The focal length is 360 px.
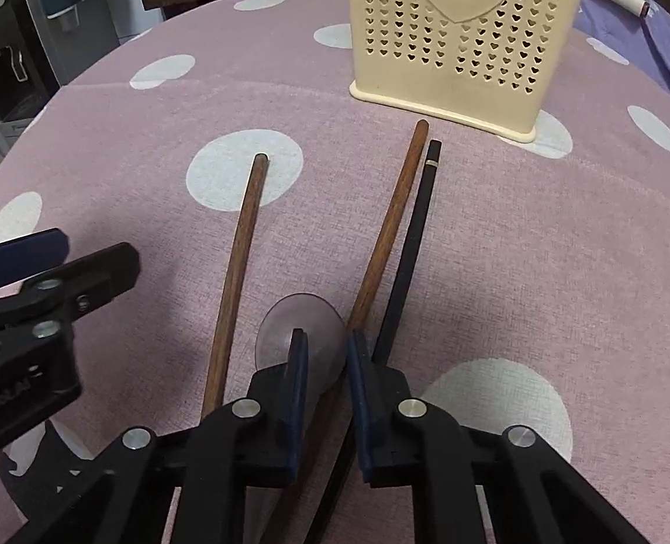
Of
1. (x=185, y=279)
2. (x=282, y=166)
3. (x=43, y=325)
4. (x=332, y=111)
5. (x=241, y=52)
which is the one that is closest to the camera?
(x=43, y=325)

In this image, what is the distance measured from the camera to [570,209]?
17.1cm

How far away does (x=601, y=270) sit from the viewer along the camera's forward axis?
0.150 m

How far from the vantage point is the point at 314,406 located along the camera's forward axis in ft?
0.412

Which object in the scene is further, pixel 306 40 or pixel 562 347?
pixel 306 40

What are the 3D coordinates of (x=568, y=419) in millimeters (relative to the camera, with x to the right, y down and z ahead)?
(95, 62, 116)

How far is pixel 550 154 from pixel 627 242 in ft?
0.250

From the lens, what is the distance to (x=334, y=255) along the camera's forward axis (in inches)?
6.35

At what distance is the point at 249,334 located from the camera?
14.3 cm

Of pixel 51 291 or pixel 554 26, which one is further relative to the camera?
pixel 554 26

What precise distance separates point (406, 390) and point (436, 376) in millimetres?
46

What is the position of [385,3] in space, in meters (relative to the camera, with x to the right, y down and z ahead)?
(0.030, -0.152, 0.161)

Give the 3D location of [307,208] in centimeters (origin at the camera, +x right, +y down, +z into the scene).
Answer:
(-1.4, -3.1, 17.6)

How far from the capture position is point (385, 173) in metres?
0.186

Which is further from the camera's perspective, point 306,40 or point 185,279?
point 306,40

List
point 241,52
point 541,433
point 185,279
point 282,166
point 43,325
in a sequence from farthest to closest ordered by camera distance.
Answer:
point 241,52 → point 282,166 → point 185,279 → point 541,433 → point 43,325

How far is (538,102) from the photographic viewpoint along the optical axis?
17.5 cm

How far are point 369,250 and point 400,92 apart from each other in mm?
122

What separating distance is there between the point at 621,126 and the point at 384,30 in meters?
0.223

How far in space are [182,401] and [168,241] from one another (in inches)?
3.24

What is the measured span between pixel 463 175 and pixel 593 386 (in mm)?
129

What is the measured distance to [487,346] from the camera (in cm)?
13.5

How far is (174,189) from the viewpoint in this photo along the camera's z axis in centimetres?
18.7
